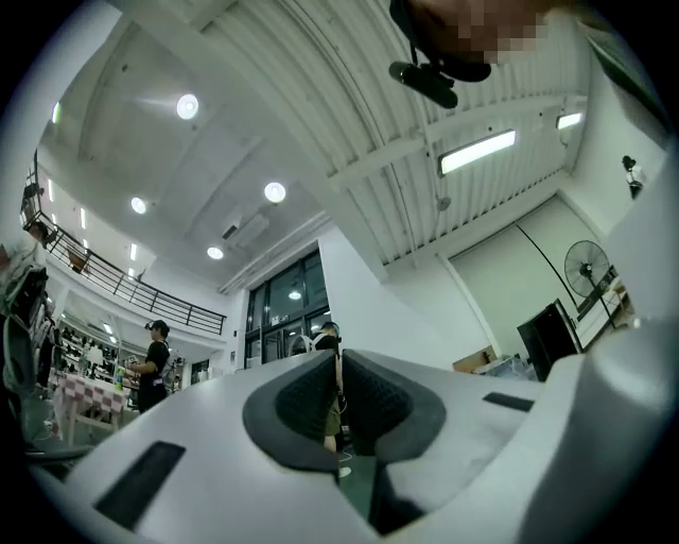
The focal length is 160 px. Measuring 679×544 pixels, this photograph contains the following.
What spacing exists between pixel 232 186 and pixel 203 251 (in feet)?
9.498

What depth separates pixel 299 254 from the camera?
16.332 ft

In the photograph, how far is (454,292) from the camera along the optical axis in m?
2.261

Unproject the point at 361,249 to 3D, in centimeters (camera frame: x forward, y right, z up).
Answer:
(218.7, 31.5, 31.7)

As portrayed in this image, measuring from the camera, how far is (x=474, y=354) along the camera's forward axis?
66.93 inches

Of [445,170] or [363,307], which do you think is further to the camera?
[363,307]

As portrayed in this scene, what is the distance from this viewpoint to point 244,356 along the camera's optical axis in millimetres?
4475

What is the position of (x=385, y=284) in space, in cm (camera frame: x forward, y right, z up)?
(295.1, 89.0, -23.0)

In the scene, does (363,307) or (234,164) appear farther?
(234,164)

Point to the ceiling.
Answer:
(319,97)

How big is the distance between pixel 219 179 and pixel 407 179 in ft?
16.370

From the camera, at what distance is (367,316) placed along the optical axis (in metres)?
2.846

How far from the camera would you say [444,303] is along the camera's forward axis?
228.0 centimetres

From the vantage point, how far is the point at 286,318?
417.0cm

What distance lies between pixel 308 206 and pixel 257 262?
2.571 metres

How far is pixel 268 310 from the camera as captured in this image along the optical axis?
5012 millimetres

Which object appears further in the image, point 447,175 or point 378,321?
point 378,321

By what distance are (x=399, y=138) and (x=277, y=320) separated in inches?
184.90
